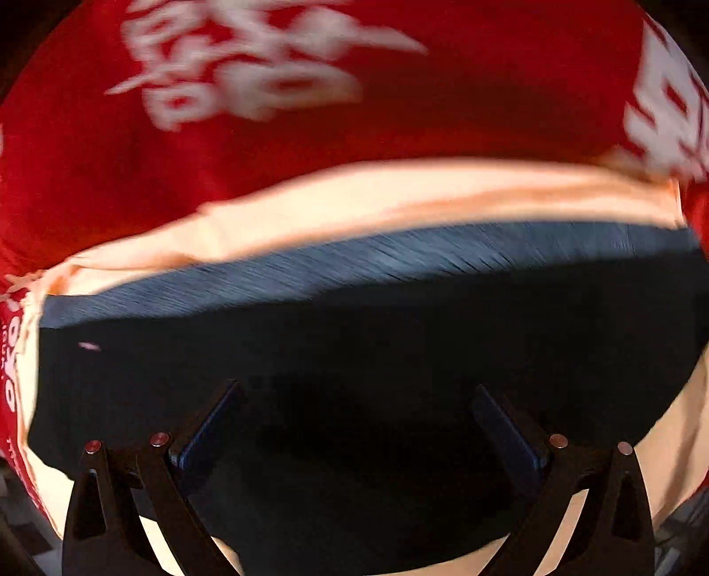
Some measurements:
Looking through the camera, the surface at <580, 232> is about 15 cm away.
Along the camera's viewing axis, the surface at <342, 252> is 17 cm out.
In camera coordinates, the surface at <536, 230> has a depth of 15 cm.
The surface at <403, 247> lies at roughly 16 cm from the camera.
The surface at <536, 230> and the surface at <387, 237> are 11 cm apart.
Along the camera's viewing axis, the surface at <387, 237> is 16 cm out.
